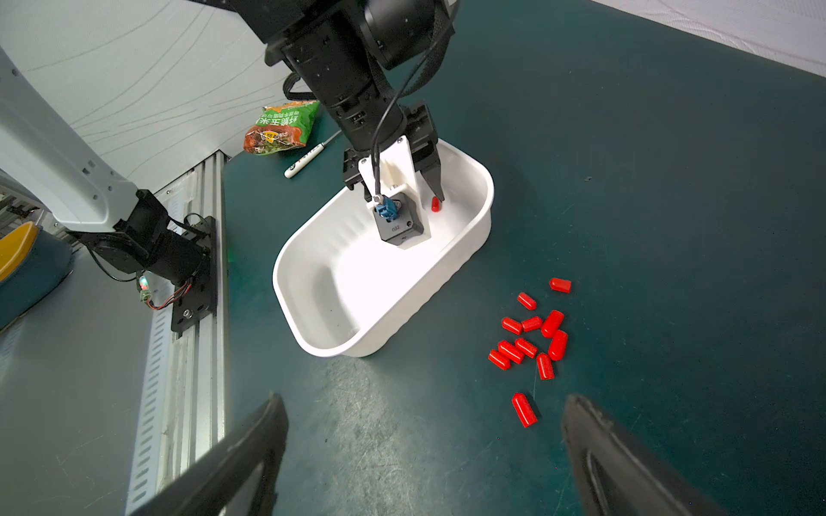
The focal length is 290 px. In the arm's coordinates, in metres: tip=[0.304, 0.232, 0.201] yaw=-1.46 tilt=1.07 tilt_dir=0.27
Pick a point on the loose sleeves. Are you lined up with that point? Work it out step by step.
Loose sleeves: pixel (527, 348)
Going straight down, the gripper lands at: (482, 443)
Gap right in the image ≈ 0.049 m
Gap up in the image ≈ 0.071 m
Image right, in the arm's axes = (cos(yaw), sin(yaw)) = (cos(-1.46), sin(-1.46)) = (0.111, -0.994)
Image up, in the arm's axes = (-sin(yaw), cos(yaw)) = (0.994, 0.111)
Move = gap right * image right + gap up * image up = 0.049 * (0.111, -0.994) + 0.071 * (0.994, 0.111) = (0.076, -0.041) m
New position = tip + move = (0.304, 0.232) + (0.076, -0.041) = (0.380, 0.191) m
Distance to move = sqrt(0.076^2 + (-0.041)^2) = 0.086 m
Lined up (within 0.02 m)? 0.086 >= 0.02, so no
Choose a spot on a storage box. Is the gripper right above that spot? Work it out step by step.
Storage box: pixel (483, 209)
Going straight down, the gripper lands at: (482, 443)
Gap right in the image ≈ 0.028 m
Gap up in the image ≈ 0.182 m
Image right, in the arm's axes = (cos(yaw), sin(yaw)) = (cos(-1.46), sin(-1.46)) = (0.111, -0.994)
Image up, in the arm's axes = (-sin(yaw), cos(yaw)) = (0.994, 0.111)
Move = gap right * image right + gap up * image up = 0.028 * (0.111, -0.994) + 0.182 * (0.994, 0.111) = (0.184, -0.008) m
New position = tip + move = (0.304, 0.232) + (0.184, -0.008) = (0.488, 0.224) m
Distance to move = sqrt(0.184^2 + (-0.008)^2) = 0.184 m
Lined up (within 0.02 m)? 0.184 >= 0.02, so no
